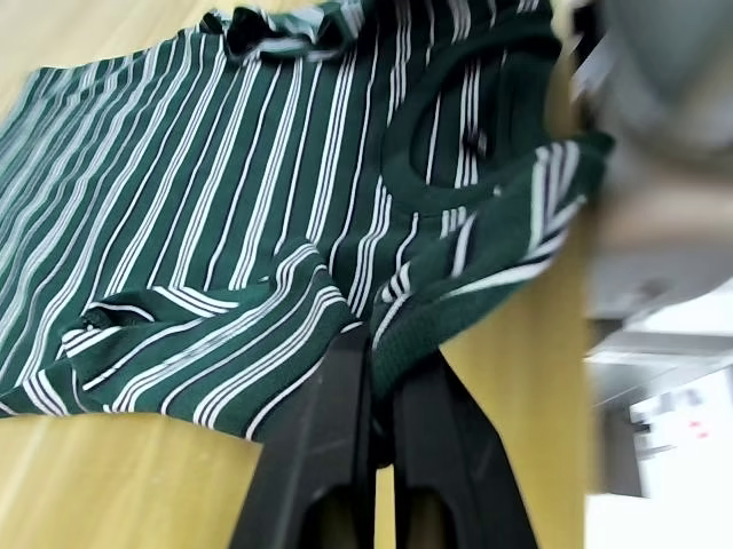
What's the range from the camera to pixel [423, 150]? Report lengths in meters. 0.197 meters
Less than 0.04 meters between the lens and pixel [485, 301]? no
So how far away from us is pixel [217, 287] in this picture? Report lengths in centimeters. 18.7 centimeters
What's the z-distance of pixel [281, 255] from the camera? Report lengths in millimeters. 186 millimeters
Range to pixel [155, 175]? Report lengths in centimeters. 24.0 centimeters
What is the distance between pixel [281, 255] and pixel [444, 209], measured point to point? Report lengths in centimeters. 8.8 centimeters
